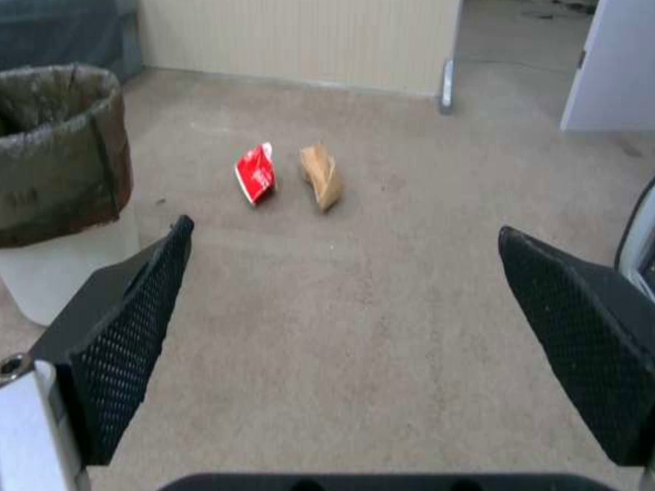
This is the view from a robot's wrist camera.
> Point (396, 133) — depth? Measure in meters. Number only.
1.164
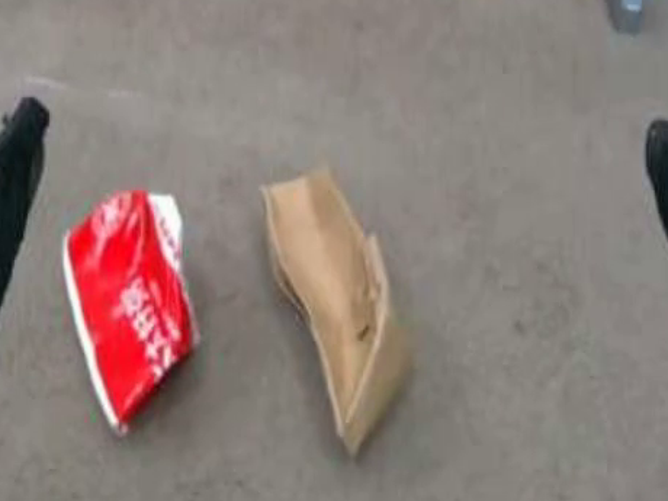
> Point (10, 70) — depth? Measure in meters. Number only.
0.764
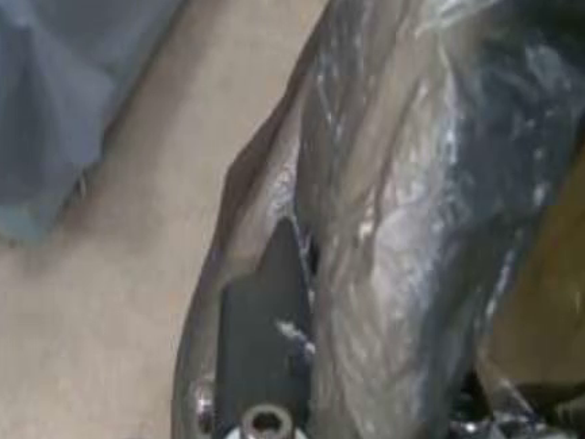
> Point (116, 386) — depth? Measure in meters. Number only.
0.621
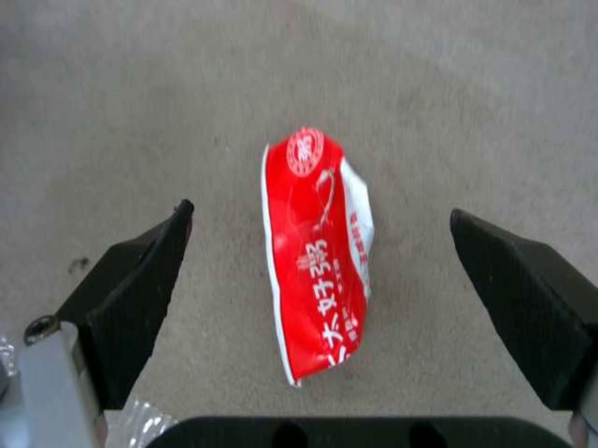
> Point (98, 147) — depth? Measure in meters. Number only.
0.328
